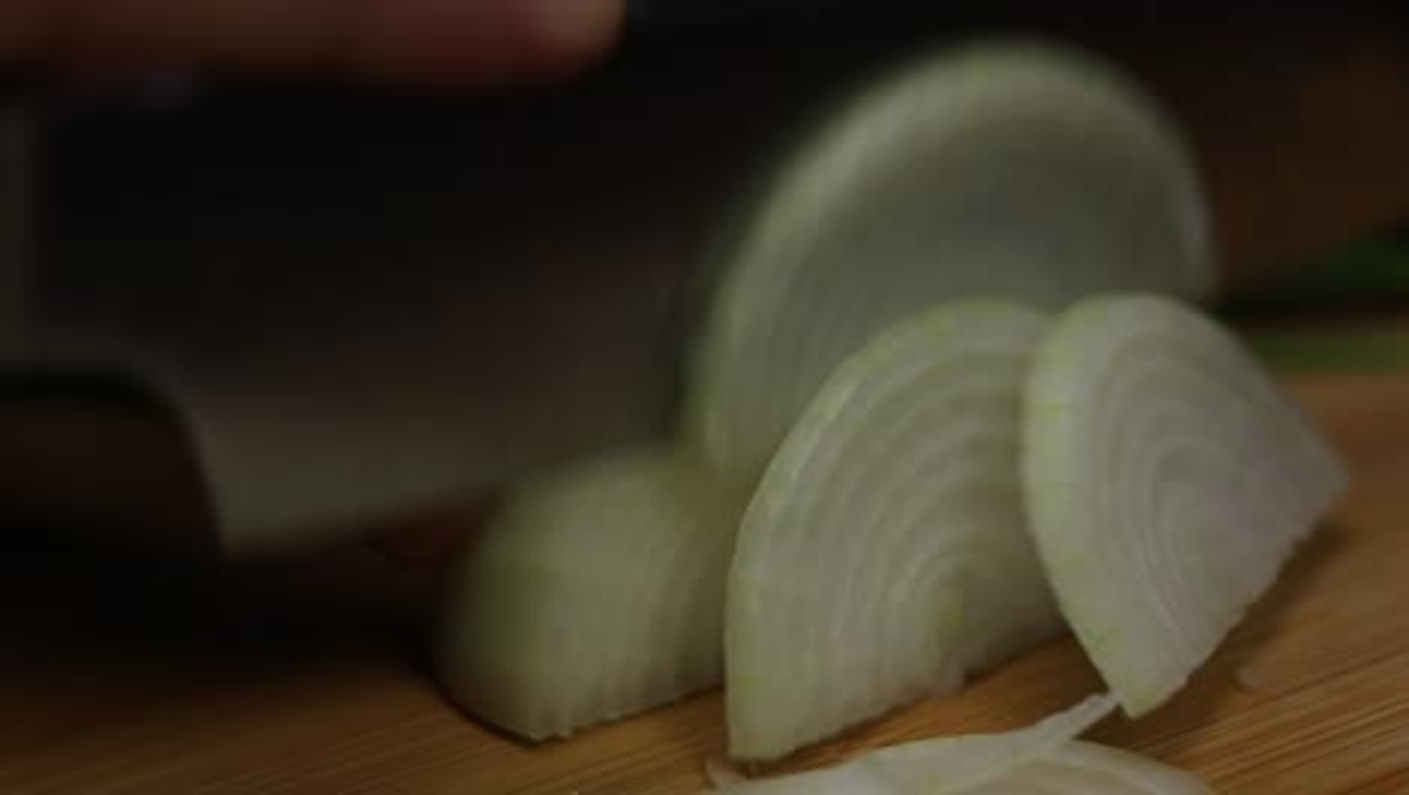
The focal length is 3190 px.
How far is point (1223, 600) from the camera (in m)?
0.376
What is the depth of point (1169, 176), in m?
0.416
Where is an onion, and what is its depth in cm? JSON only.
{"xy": [937, 227], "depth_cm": 38.9}
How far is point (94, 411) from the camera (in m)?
0.412
